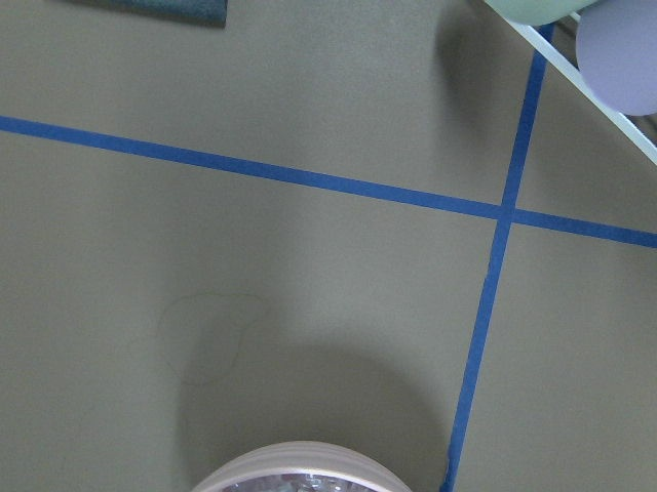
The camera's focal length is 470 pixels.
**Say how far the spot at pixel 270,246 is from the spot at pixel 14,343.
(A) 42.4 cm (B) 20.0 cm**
(B)

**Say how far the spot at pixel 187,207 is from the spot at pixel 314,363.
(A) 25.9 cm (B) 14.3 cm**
(B)

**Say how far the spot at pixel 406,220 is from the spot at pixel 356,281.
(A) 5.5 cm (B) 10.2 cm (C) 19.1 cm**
(A)

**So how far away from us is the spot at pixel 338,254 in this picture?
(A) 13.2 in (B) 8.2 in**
(A)

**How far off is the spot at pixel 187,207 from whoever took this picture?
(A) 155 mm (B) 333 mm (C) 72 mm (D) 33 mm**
(B)

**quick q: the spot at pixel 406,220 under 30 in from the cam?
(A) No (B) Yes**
(B)

